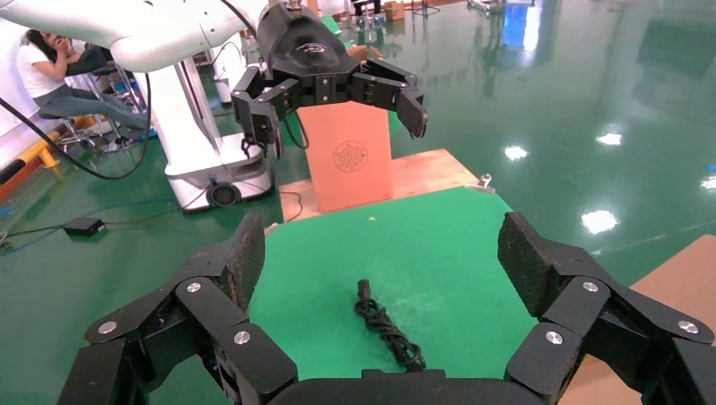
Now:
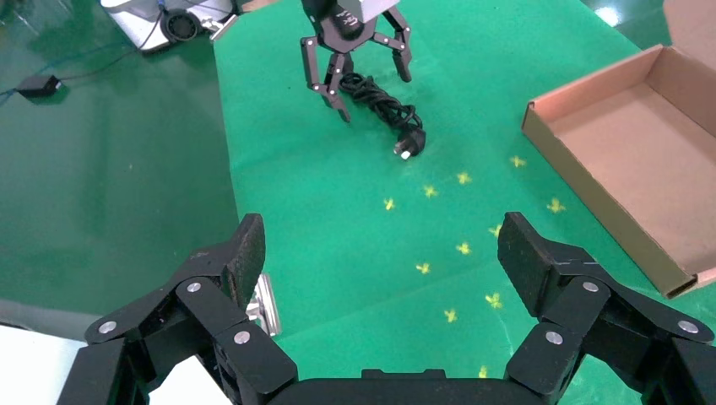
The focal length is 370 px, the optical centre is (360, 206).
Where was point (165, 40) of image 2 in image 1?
[206, 203]
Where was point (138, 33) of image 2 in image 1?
[186, 196]
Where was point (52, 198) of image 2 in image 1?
[50, 338]
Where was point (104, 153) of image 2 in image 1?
[118, 298]
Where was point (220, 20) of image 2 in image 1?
[258, 195]
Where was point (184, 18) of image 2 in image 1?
[228, 189]
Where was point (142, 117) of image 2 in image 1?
[165, 268]
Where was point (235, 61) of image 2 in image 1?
[269, 264]
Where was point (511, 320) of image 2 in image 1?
out of view
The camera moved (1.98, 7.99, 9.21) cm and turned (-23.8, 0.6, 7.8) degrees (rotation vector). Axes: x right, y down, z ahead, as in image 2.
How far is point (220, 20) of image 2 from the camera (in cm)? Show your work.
Same point in image 1: (258, 195)
Lens distortion: small
Without the rotation = (258, 195) rotated by (23.8, -0.6, -7.8) degrees = (232, 46)
Parallax in y = 46 - 20 = 26 px
Pixels from centre = 46 - 206 = -160 px
Depth = (focal length * move down - pixels from centre * move ahead) / parallax = (370 * 7.99 - (-160) * 9.21) / 26 = (2956.3 - (-1473.6)) / 26 = 4429.9 / 26 = 170.4 cm
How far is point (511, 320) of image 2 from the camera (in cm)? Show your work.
Same point in image 1: out of view, so can't triangulate
Depth ~ 35.0 cm
